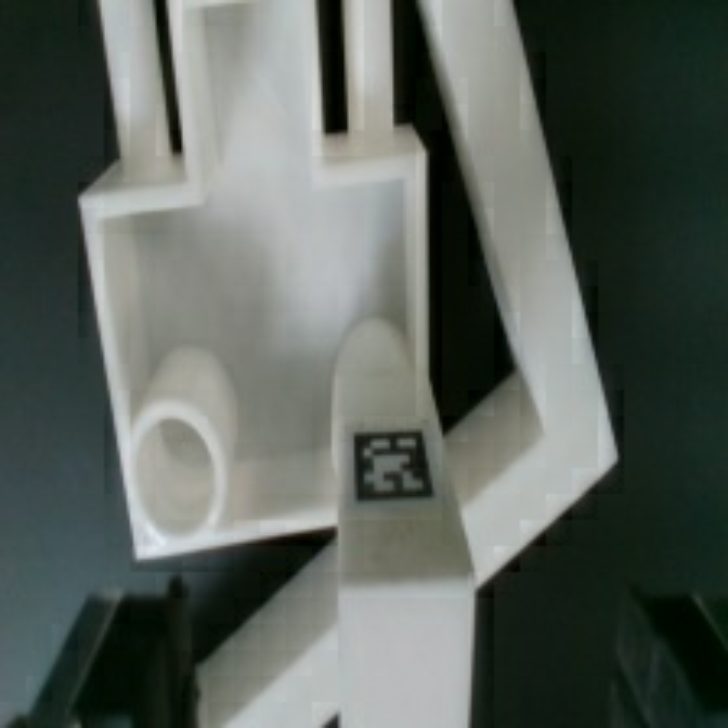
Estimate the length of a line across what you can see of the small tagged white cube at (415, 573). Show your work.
Actual size ≈ 3.0 cm
Edge pixels: (339, 573), (472, 573)
Apparent size = 472 - 339 = 133 px
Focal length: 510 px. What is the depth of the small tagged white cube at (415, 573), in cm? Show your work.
Depth = focal length × actual size / apparent size = 510 × 3.0 / 133 = 11.5 cm
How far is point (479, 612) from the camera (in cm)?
23.1
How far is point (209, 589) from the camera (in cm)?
21.6
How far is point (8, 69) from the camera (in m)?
0.17
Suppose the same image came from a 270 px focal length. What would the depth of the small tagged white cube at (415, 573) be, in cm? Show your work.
Depth = focal length × actual size / apparent size = 270 × 3.0 / 133 = 6.1 cm
